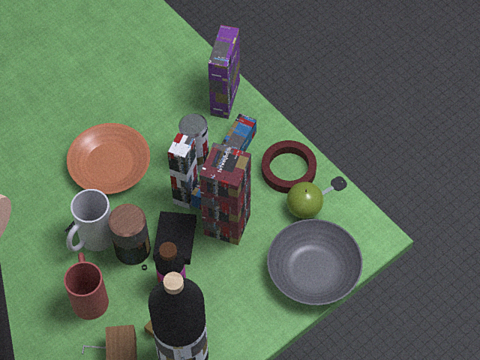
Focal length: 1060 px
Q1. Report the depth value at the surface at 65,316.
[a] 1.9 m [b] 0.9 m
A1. a

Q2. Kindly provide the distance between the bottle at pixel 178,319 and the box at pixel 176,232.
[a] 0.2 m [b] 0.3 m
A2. b

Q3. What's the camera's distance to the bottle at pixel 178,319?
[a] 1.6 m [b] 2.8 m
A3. a

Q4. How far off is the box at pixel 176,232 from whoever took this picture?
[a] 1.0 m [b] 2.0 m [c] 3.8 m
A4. b

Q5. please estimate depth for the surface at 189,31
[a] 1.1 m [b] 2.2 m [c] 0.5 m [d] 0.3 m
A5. b

